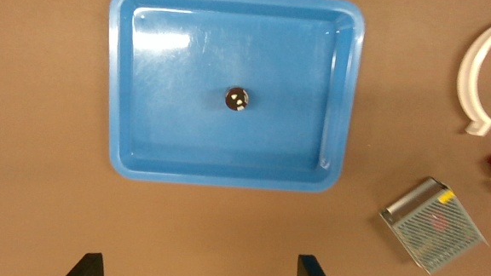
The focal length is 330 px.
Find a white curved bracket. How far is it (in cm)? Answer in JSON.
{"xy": [470, 65], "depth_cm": 45.7}
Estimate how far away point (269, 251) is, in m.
0.546
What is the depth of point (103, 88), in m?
0.478
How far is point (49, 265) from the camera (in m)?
0.547
